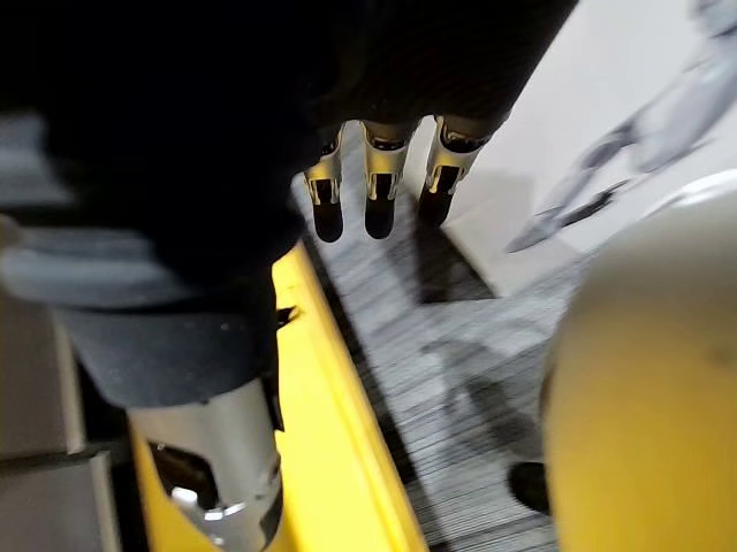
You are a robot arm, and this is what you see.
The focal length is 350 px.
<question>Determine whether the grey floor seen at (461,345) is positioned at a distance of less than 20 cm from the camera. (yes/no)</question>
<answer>No</answer>
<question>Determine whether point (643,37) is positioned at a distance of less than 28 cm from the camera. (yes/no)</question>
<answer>Yes</answer>
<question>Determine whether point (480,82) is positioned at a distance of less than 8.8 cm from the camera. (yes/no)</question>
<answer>Yes</answer>
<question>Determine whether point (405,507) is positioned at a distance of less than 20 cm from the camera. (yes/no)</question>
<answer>No</answer>
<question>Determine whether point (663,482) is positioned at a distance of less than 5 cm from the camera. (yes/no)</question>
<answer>No</answer>
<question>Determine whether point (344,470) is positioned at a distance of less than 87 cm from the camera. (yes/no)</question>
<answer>Yes</answer>
